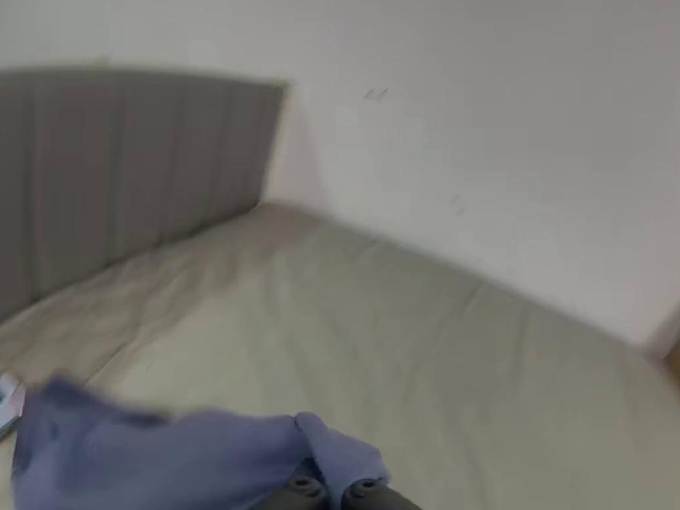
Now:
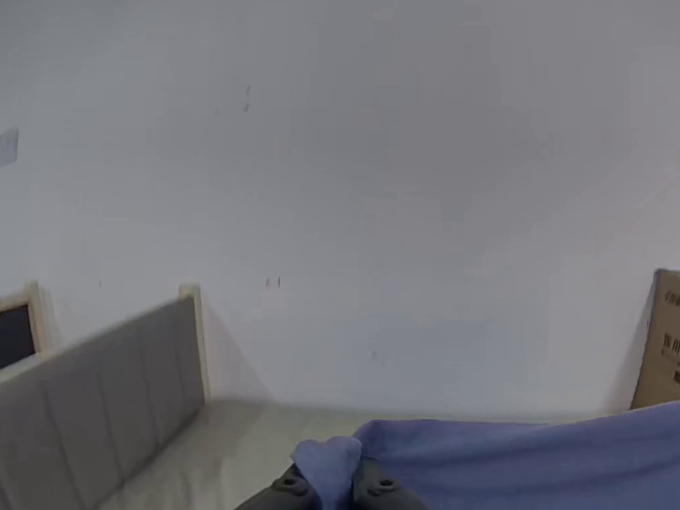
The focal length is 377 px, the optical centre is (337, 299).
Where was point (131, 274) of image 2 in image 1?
[218, 58]
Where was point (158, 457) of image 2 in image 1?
[205, 232]
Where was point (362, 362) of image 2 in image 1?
[440, 202]
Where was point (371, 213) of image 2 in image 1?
[495, 58]
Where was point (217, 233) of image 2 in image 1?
[327, 32]
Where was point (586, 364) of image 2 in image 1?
[646, 290]
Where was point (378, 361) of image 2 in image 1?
[457, 206]
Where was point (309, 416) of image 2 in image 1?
[371, 239]
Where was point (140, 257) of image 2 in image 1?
[233, 42]
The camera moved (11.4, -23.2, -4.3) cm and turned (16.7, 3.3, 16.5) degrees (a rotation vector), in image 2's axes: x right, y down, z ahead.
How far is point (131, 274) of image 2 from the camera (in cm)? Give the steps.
Match in image 1: (218, 58)
Lens distortion: too large to triangulate
Estimated depth ≈ 123.1 cm
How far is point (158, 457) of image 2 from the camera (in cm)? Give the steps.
Match in image 1: (205, 232)
Lens distortion: too large to triangulate
Estimated depth ≈ 86.9 cm
